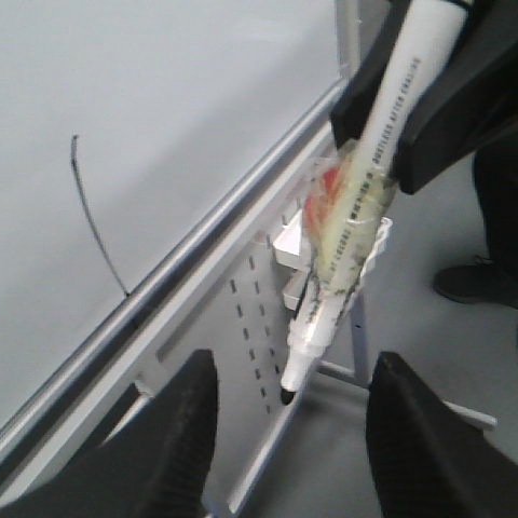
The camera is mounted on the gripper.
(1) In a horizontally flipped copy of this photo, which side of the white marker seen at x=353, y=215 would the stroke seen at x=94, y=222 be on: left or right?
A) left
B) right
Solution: B) right
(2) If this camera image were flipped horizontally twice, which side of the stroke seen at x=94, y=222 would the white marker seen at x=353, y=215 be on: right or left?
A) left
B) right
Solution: B) right
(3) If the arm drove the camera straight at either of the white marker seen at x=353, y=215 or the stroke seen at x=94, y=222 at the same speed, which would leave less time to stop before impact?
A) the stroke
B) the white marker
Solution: B) the white marker
